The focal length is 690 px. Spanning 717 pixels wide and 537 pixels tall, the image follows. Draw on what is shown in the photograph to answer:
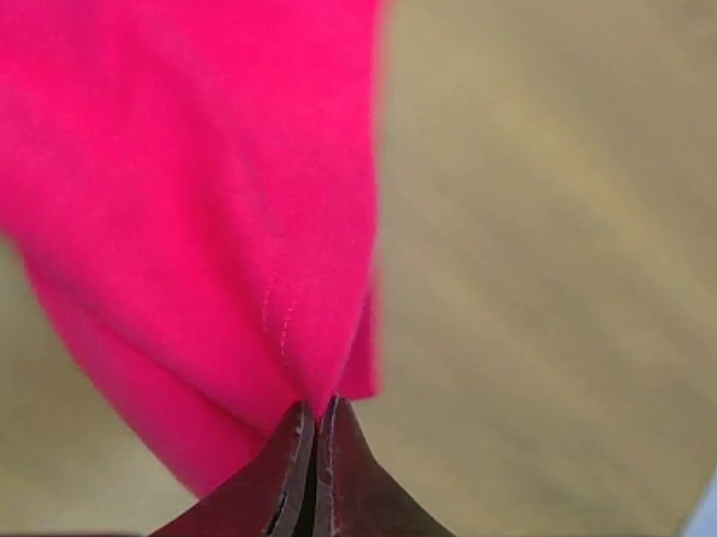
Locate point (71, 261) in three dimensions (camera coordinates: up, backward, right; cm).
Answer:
(0.2, -21.9, -9.3)

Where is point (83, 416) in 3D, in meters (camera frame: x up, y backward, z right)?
(-0.053, -0.239, -0.099)

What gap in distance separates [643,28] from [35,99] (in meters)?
0.266

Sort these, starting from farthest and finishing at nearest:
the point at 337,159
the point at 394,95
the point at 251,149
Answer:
the point at 394,95 > the point at 337,159 > the point at 251,149

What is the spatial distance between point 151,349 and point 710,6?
0.310m

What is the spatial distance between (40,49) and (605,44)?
238 millimetres

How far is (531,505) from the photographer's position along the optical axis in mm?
310

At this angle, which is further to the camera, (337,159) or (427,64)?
(427,64)

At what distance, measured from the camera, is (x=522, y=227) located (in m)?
0.306

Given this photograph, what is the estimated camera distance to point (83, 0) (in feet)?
0.731

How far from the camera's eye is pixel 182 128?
0.231 m

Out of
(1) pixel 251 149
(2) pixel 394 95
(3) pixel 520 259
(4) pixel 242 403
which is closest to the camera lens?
(4) pixel 242 403

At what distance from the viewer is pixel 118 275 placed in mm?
221

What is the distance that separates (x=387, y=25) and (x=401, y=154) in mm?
51

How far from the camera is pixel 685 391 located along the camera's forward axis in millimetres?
343

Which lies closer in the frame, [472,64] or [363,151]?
[363,151]

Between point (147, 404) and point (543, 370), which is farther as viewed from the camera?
point (543, 370)

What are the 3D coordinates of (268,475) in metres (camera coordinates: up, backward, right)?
(-0.030, -0.096, -0.013)

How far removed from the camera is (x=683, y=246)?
0.340 meters

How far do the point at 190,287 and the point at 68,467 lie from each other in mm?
82

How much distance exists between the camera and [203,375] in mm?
220

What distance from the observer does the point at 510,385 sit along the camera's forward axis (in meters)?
0.305

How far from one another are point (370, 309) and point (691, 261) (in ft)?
0.573
